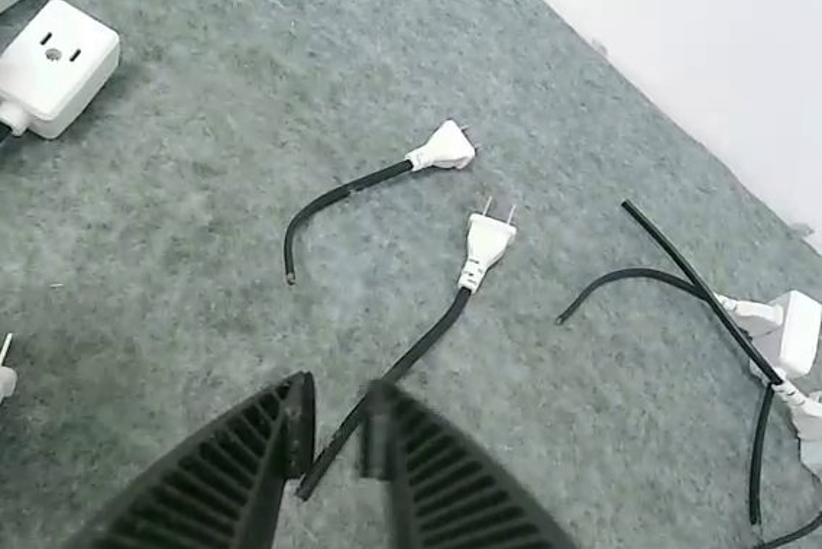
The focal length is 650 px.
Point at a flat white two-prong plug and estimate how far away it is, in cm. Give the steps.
Location: (488, 241)
Edges: (467, 243), (504, 249)
Apparent span = sqrt((504 - 467)^2 + (249 - 243)^2) = 37 px
Physical span: about 1.8 cm
Distance from the camera = focal length * physical span / apparent span = 650 * 1.8 / 37 = 31.6 cm
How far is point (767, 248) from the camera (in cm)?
43.7
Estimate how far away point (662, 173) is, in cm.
42.3
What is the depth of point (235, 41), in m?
0.314
